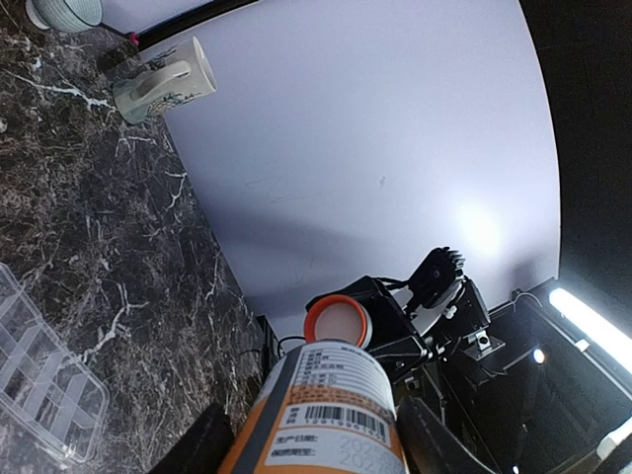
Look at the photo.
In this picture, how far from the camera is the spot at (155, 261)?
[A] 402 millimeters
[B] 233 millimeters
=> A
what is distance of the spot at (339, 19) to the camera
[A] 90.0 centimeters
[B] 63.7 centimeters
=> B
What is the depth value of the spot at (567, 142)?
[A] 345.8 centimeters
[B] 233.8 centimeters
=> B
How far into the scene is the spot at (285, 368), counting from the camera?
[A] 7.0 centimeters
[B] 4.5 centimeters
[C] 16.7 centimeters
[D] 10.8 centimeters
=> D
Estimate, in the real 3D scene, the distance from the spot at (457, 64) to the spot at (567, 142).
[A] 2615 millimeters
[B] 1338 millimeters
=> A
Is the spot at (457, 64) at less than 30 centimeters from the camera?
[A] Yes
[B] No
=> B
